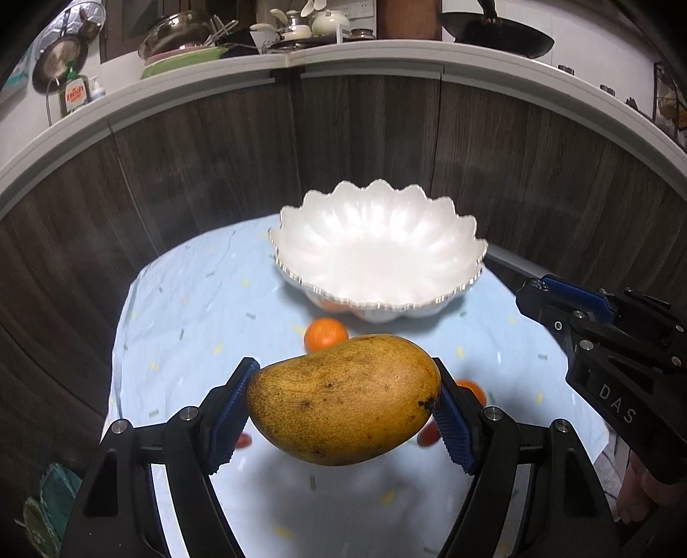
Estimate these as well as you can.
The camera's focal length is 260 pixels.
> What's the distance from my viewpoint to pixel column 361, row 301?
Approximately 320 millimeters
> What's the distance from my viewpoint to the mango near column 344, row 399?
Approximately 81 millimeters
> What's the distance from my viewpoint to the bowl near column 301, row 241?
Approximately 379 millimeters
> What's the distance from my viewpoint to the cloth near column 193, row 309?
Approximately 324 millimeters
